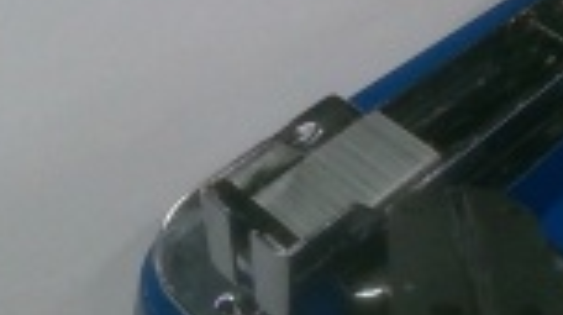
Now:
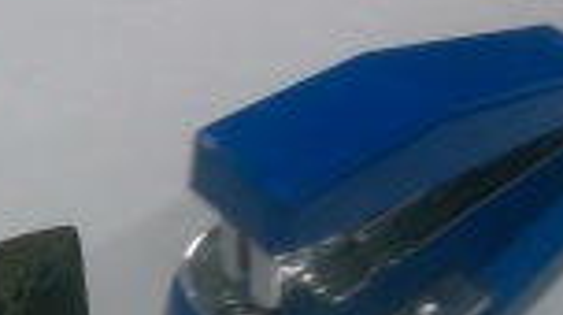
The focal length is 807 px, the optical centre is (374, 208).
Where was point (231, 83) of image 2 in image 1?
out of view
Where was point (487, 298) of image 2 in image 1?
out of view
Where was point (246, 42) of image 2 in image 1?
out of view
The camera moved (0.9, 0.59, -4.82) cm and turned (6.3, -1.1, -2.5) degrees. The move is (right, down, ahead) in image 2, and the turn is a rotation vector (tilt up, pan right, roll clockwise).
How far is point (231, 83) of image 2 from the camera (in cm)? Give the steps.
Match in image 1: out of view, so can't triangulate
Depth ≈ 23.7 cm
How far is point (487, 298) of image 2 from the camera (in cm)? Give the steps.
Match in image 1: out of view, so can't triangulate
Depth ≈ 16.8 cm
